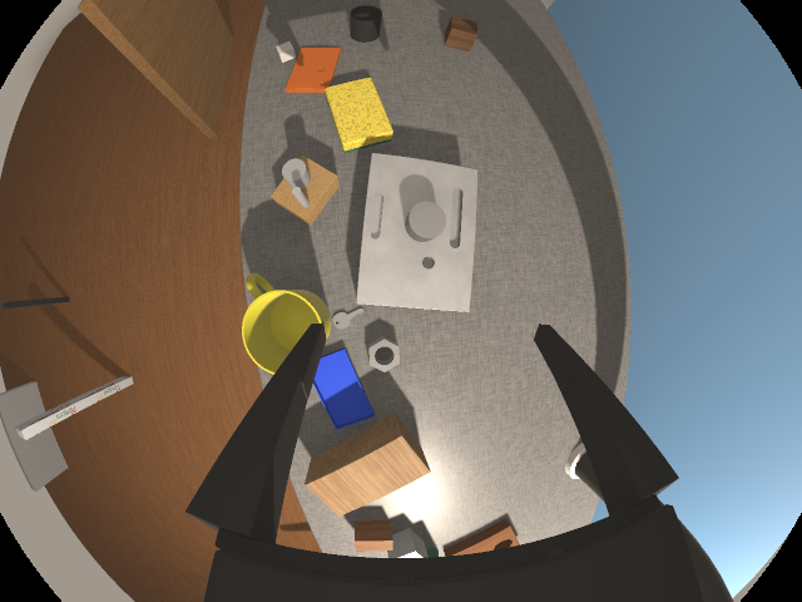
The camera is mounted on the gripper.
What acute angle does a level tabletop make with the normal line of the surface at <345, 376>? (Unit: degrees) 89 deg.
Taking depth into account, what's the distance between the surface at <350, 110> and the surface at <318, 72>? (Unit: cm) 11.2 cm.
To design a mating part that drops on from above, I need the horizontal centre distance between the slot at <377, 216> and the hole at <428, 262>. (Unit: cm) 7.9 cm.
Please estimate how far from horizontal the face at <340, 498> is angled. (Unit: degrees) 0 deg.
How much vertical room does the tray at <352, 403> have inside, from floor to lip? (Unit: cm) 0.8 cm.
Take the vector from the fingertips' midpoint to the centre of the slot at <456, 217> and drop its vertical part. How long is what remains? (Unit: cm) 12.8 cm.
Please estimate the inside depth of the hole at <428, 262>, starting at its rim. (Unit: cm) 1.1 cm.
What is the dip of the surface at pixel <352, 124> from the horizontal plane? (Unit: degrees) 0 deg.
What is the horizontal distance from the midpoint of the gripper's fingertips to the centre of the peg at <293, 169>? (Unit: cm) 18.7 cm.
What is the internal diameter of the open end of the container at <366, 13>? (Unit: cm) 4.8 cm.
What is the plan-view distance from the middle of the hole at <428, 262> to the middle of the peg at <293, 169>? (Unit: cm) 18.6 cm.
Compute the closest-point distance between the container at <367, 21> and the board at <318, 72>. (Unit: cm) 3.8 cm.
